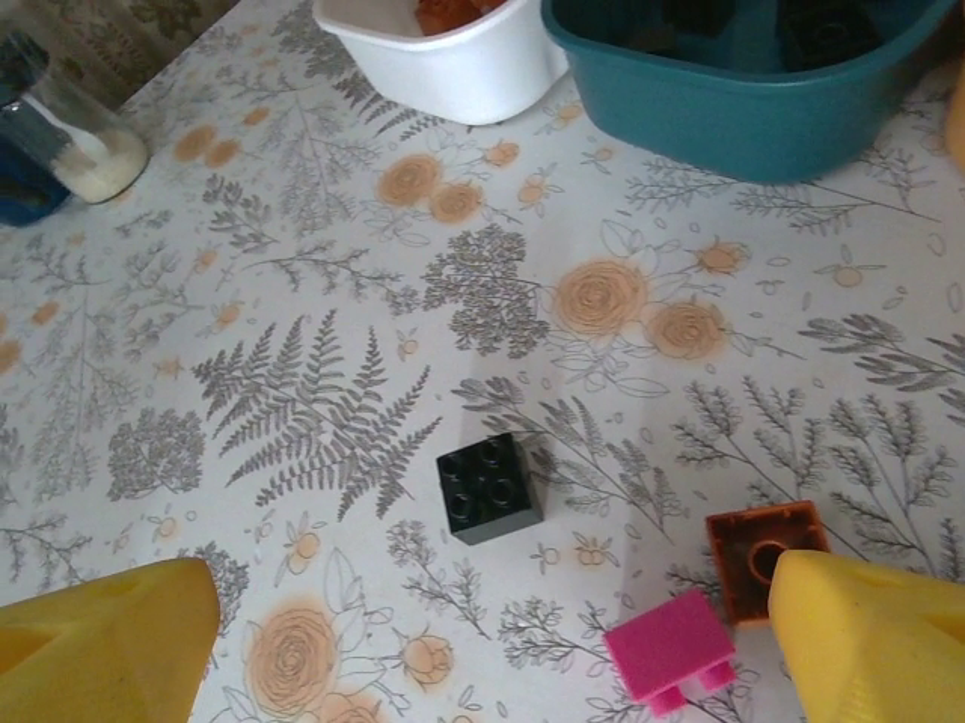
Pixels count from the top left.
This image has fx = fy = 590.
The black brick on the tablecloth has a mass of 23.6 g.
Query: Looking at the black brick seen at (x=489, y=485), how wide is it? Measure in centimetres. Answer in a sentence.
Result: From the image, the width of the black brick seen at (x=489, y=485) is estimated at 3.0 cm.
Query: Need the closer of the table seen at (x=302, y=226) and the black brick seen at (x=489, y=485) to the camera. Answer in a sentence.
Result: From the camera's viewpoint, the closer of the table seen at (x=302, y=226) and the black brick seen at (x=489, y=485) is the black brick.
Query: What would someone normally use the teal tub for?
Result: It is normally used for holding and storing small things.
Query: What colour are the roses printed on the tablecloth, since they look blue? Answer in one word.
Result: Orange
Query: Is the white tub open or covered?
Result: The white tub is open at the top.
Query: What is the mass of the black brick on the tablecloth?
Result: The black brick has a mass of 23.6 g.
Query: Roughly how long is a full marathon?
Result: About 42 kilometres
